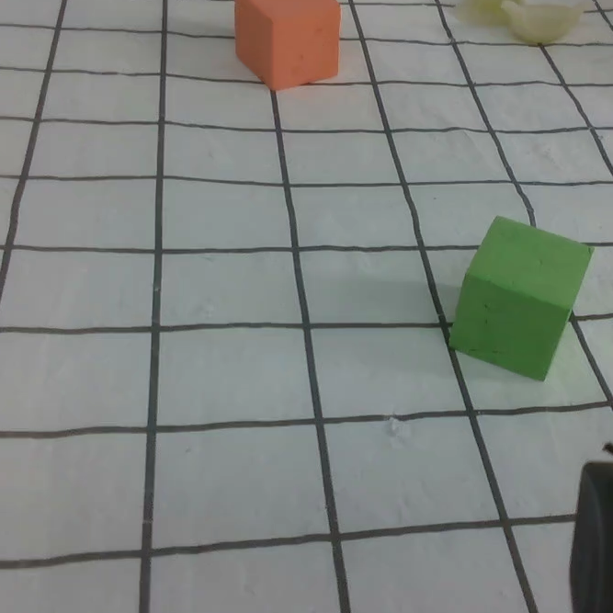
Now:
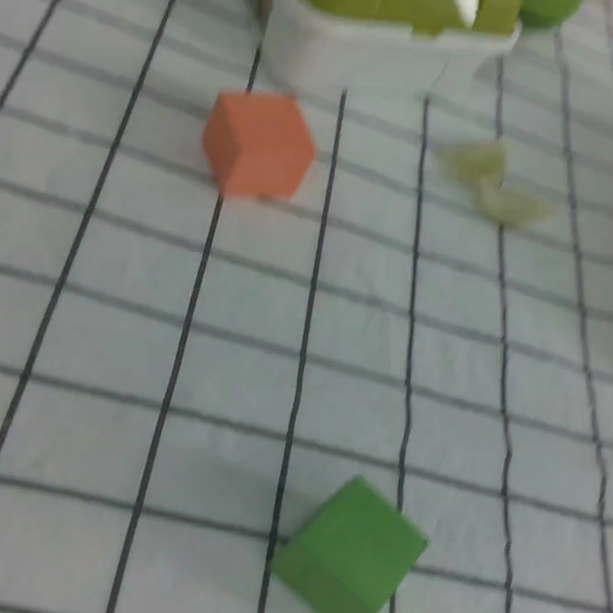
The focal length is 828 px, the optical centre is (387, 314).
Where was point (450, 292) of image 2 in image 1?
[519, 105]
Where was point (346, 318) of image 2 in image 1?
[430, 147]
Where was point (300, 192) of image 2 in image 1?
[341, 71]
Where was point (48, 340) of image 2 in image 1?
[165, 220]
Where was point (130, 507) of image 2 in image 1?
[299, 326]
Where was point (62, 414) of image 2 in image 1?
[203, 270]
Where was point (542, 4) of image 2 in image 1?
out of view
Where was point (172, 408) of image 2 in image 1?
[302, 247]
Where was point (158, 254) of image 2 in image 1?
[236, 139]
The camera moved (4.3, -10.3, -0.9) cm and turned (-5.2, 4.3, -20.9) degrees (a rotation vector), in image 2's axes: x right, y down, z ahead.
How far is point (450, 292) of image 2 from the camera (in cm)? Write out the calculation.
In image 1: (519, 105)
Lens distortion: small
Corrected for the turn = (519, 105) rotated by (5.2, -4.3, 20.9) degrees = (540, 79)
Shift in y = 79 − 292 = -213 px
Pixels from centre = 79 − 314 = -235 px
Depth = (focal length × move down − pixels from centre × move ahead) ÷ shift = (828 × (-10.3) − (-235) × (-0.9)) ÷ (-213) = (-8528.4 − 211.5) ÷ (-213) = -8739.9 ÷ (-213) = 41.0 cm
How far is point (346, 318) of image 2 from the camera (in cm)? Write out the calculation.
In image 1: (430, 147)
Lens distortion: small
Corrected for the turn = (430, 147) rotated by (5.2, -4.3, 20.9) degrees = (441, 85)
Shift in y = 85 − 318 = -233 px
Pixels from centre = 85 − 314 = -229 px
Depth = (focal length × move down − pixels from centre × move ahead) ÷ shift = (828 × (-10.3) − (-229) × (-0.9)) ÷ (-233) = (-8528.4 − 206.1) ÷ (-233) = -8734.5 ÷ (-233) = 37.5 cm
